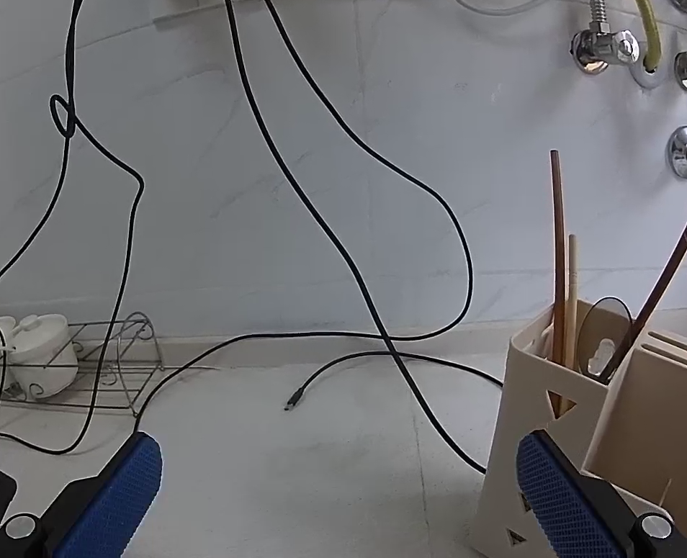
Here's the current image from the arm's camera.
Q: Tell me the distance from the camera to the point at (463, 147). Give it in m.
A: 0.418
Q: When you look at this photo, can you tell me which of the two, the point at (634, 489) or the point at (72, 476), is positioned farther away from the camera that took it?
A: point at (72, 476)
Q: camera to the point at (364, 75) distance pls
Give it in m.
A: 0.395
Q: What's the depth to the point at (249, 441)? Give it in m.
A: 0.389
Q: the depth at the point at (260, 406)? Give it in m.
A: 0.440
